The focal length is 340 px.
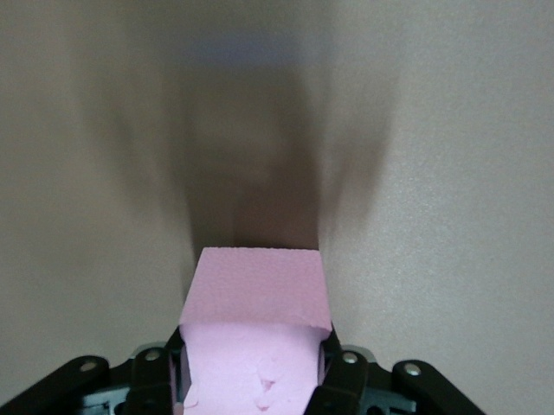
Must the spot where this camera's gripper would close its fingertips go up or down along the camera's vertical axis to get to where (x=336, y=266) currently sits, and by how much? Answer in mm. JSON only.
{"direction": "up", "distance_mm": 33}

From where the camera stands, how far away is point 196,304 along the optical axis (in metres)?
0.129

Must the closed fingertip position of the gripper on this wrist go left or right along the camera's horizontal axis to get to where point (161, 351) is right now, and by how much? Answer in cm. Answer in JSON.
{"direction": "left", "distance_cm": 3.2}

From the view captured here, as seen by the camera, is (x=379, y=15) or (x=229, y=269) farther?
(x=229, y=269)

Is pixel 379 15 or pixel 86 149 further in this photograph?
pixel 86 149

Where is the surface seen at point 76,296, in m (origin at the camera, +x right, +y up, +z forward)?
(-0.129, -0.054, 0.211)

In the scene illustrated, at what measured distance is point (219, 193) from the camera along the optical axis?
0.168 metres

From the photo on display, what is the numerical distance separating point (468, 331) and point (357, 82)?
0.464 ft

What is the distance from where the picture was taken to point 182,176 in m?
0.167

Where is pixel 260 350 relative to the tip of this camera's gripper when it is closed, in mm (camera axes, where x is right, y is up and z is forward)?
(3, 10, -39)

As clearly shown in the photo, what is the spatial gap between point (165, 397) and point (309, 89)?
0.401ft

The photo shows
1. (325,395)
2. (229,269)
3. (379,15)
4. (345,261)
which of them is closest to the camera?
(325,395)

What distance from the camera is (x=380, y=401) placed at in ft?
0.340

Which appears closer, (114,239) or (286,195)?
(286,195)

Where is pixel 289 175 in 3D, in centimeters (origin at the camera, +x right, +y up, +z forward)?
(0.5, 1.7, 15.9)

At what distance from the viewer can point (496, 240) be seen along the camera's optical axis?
0.511 ft

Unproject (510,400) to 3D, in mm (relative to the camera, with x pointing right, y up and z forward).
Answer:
(133, -109, 192)

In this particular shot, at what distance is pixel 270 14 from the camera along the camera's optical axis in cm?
13.3

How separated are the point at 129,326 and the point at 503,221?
22.0cm

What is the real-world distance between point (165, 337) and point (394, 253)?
0.151m

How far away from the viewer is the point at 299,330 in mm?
123

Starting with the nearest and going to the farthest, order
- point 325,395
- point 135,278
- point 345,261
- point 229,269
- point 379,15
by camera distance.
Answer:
point 325,395
point 379,15
point 229,269
point 345,261
point 135,278

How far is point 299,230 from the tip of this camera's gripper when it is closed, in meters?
0.057

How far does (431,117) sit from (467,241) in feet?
0.205

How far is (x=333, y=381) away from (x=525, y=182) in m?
0.119

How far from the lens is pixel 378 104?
0.461 ft

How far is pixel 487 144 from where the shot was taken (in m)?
0.140
